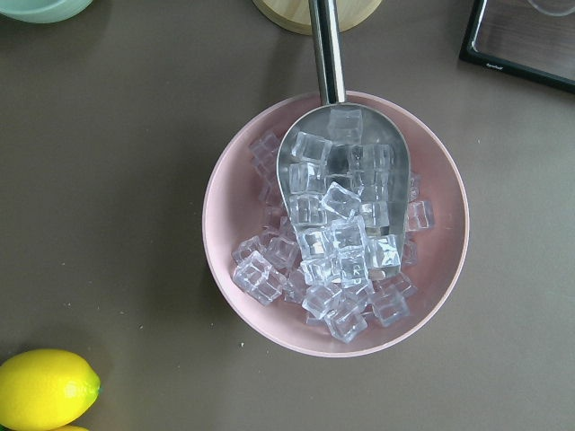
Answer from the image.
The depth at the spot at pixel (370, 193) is 31.6cm.
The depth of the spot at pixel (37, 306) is 40.0cm.
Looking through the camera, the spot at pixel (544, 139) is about 40.7cm away.
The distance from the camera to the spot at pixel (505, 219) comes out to 40.4cm.
